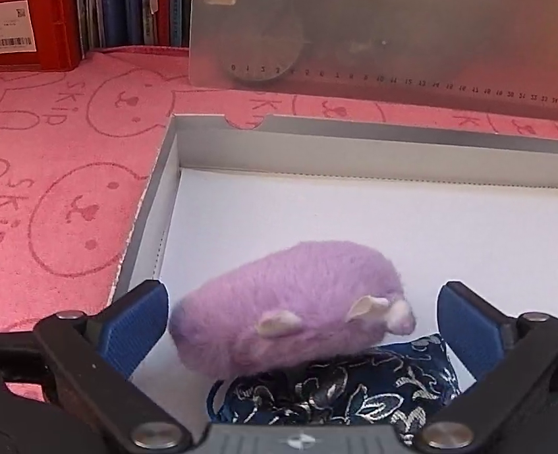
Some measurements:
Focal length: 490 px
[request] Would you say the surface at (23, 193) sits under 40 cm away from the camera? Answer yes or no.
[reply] Yes
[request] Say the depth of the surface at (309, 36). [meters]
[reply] The camera is 0.313 m from the surface at (309, 36).
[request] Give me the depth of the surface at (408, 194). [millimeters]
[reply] Around 251 mm.
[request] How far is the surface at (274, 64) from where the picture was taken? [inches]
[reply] I'd estimate 12.6 in.
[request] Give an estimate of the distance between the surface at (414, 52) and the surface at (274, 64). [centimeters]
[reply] Approximately 9.8 cm.
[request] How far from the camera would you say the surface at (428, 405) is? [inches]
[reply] 5.6 in.
